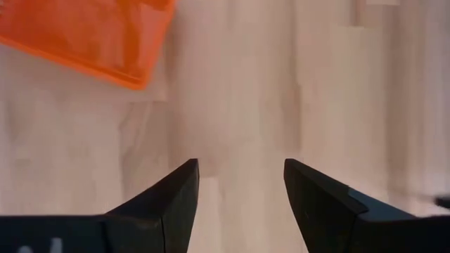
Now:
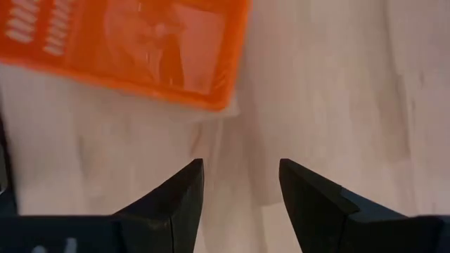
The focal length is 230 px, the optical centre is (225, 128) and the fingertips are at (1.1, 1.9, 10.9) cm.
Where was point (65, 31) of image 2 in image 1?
out of view
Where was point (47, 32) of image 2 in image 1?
out of view
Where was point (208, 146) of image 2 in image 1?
[136, 123]
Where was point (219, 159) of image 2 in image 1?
[145, 134]
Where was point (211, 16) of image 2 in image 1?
[150, 8]
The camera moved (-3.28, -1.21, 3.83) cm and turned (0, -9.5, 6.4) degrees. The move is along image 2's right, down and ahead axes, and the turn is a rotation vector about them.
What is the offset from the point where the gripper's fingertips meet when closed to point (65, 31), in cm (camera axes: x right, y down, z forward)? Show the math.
Same point in image 1: out of view, so can't triangulate
Depth by eye ≈ 17.6 cm
Right of the camera ≈ -12.4 cm
Down from the camera ≈ -7.5 cm
Offset = (right, down, depth) - fingertips = (-12.4, -7.5, 17.6) - (1.1, 1.9, 10.9) = (-13.5, -9.4, 6.7) cm
Would closing now pinch that exact spot? no
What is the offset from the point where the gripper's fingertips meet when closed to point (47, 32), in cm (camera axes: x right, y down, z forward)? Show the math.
Same point in image 1: out of view, so can't triangulate
Depth by eye ≈ 16.3 cm
Right of the camera ≈ -12.8 cm
Down from the camera ≈ -6.9 cm
Offset = (right, down, depth) - fingertips = (-12.8, -6.9, 16.3) - (1.1, 1.9, 10.9) = (-13.9, -8.8, 5.4) cm
Would closing now pinch that exact spot? no
